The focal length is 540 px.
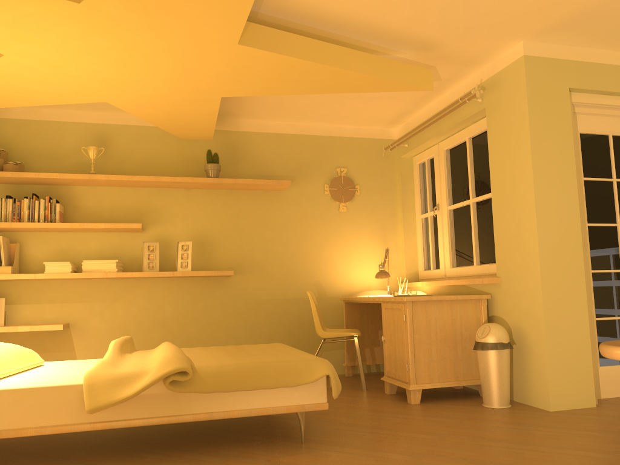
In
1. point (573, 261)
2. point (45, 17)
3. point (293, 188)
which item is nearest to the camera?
point (45, 17)

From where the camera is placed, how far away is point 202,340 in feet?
15.5

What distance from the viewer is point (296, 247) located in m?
5.07

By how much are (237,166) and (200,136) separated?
0.48 metres

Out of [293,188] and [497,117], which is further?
[293,188]

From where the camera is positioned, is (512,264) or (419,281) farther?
(419,281)

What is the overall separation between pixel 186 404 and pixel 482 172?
2915mm

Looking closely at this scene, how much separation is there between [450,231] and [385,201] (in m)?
0.85

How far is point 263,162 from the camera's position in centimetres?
508

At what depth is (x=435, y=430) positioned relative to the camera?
2.93 metres

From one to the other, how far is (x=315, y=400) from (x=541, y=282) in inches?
65.9

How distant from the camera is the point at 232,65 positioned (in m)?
3.27

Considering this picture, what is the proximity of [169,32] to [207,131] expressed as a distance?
1728 millimetres

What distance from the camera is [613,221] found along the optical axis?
12.7 feet

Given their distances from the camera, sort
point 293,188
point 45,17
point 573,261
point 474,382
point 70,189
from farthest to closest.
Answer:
point 293,188 → point 70,189 → point 474,382 → point 573,261 → point 45,17

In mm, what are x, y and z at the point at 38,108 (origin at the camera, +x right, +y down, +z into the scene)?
(-2319, -1062, 4584)

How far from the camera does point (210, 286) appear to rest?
481 centimetres

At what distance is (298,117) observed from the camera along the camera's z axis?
5.03m

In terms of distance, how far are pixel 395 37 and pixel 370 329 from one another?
8.64 ft

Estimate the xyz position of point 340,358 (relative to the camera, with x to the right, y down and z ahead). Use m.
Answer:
(0.29, 1.19, 5.05)

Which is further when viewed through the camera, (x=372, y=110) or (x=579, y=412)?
(x=372, y=110)

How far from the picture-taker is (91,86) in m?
3.53

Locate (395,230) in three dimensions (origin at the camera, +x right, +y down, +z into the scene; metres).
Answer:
(0.85, -0.02, 5.36)
